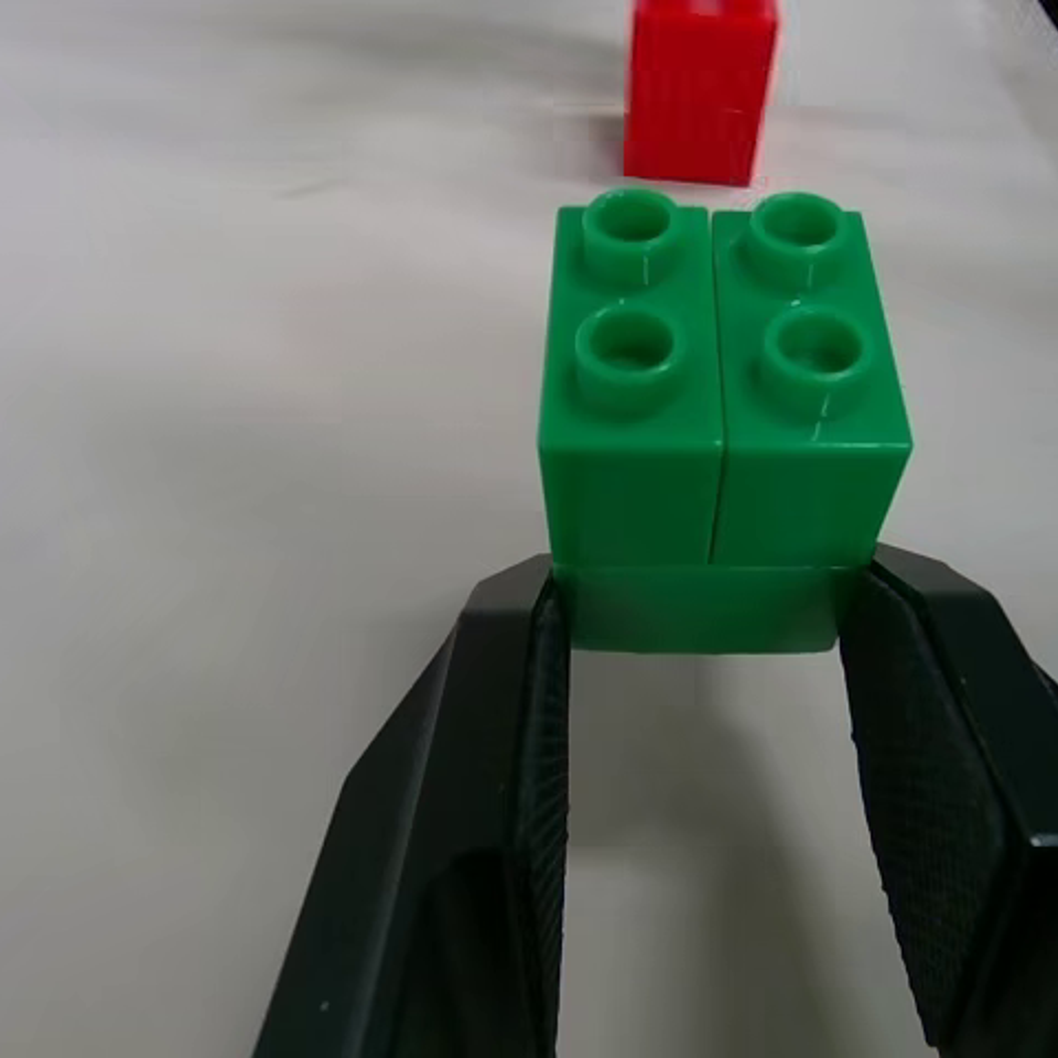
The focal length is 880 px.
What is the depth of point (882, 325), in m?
0.085
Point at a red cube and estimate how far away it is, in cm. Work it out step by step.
Location: (702, 87)
Edge pixels: (626, 84), (767, 94)
Span in pixels = sqrt((767 - 626)**2 + (94 - 84)**2) = 141 px
Physical span ~ 3.0 cm
Depth = focal length * physical span / span in pixels = 880 * 3.0 / 141 = 18.7 cm
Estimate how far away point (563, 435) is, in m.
0.079
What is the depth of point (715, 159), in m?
0.199
